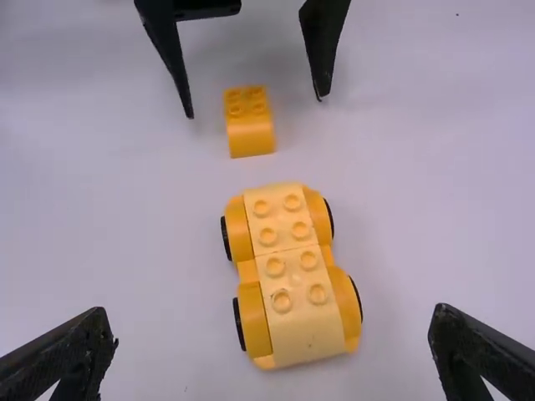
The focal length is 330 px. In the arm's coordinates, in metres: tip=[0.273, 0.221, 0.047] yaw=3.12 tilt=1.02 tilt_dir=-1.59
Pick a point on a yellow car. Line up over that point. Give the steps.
Yellow car: at (298, 309)
Spot straight below the gripper: (273, 353)
Error right in the image ≈ 0.011 m
Error up in the image ≈ 0.016 m
Image right, in the arm's axes = (cos(yaw), sin(yaw)) = (cos(3.12), sin(3.12)) = (-1.000, 0.022)
Image up, in the arm's axes = (-sin(yaw), cos(yaw)) = (-0.022, -1.000)
Move = error right × image right + error up × image up = 0.011 × (-1.000, 0.022) + 0.016 × (-0.022, -1.000) = (-0.011, -0.016) m
Goal = tip + move = (0.273, 0.221) + (-0.011, -0.016) = (0.262, 0.205) m
Distance to move = √((-0.011)² + (-0.016)²) = 0.019 m
Lined up already (within 0.02 m)? 0.019 < 0.02, so yes
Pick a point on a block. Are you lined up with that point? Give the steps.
Block: at (247, 110)
Spot straight below the gripper: (273, 353)
Error right in the image ≈ -0.015 m
Error up in the image ≈ 0.157 m
Image right, in the arm's axes = (cos(yaw), sin(yaw)) = (cos(3.12), sin(3.12)) = (-1.000, 0.022)
Image up, in the arm's axes = (-sin(yaw), cos(yaw)) = (-0.022, -1.000)
Move = error right × image right + error up × image up = -0.015 × (-1.000, 0.022) + 0.157 × (-0.022, -1.000) = (0.012, -0.157) m
Goal = tip + move = (0.273, 0.221) + (0.012, -0.157) = (0.285, 0.064) m
Distance to move = √(0.012² + (-0.157)²) = 0.157 m
Lined up (within 0.02 m)? 0.157 ≥ 0.02, so no
